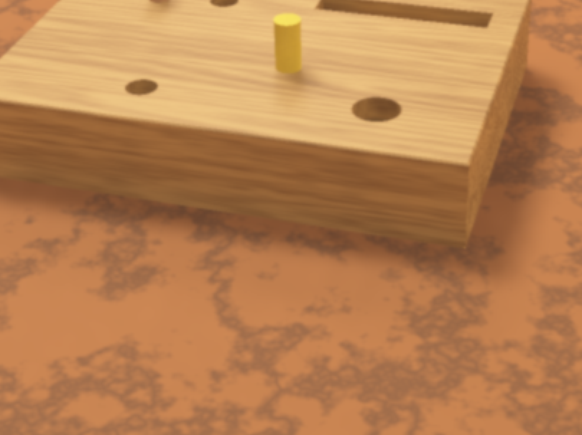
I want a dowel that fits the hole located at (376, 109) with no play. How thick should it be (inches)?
0.5
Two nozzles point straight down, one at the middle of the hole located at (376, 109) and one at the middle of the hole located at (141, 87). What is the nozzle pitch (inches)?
2.6
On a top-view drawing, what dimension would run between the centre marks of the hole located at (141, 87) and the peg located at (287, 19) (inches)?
1.6
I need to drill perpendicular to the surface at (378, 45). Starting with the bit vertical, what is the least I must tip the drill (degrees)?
0
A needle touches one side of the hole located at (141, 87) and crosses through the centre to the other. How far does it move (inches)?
0.4
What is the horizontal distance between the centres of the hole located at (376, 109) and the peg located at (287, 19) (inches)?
1.3
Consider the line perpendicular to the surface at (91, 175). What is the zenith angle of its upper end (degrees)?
90
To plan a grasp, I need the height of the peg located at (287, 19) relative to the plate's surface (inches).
0.6
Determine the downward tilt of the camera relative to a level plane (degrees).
34
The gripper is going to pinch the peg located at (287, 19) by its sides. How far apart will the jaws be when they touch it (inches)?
0.3
